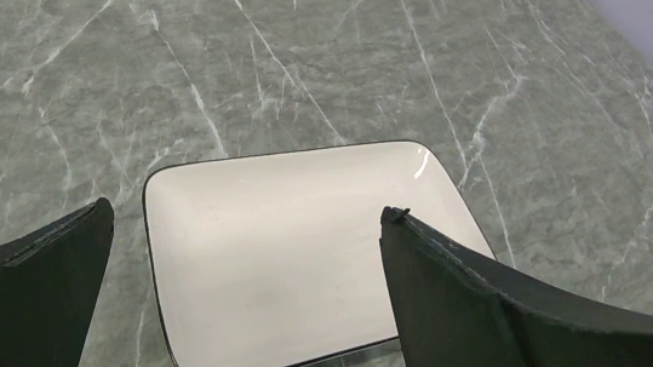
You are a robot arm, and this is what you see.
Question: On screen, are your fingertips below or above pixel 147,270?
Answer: above

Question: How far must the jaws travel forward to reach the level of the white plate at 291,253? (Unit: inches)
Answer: 3.4

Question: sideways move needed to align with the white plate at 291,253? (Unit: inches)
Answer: 1.0 right

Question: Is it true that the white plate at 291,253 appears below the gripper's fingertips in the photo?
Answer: yes

